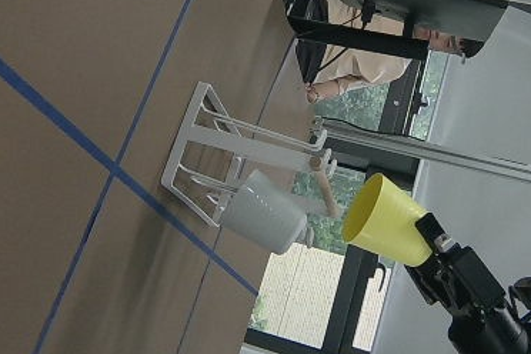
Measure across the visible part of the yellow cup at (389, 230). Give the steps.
Actual size ≈ 7.2 cm
Opposite edges: (380, 254), (405, 193)
Apparent size = √((405 − 380)² + (254 − 193)²) = 66 px
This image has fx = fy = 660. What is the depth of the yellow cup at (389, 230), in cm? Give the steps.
Depth = focal length × actual size / apparent size = 660 × 7.2 / 66 = 72.0 cm
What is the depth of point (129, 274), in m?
0.722
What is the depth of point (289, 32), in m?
1.147
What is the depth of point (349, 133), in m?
1.449
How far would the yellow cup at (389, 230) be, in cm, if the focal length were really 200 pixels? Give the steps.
Depth = focal length × actual size / apparent size = 200 × 7.2 / 66 = 21.8 cm
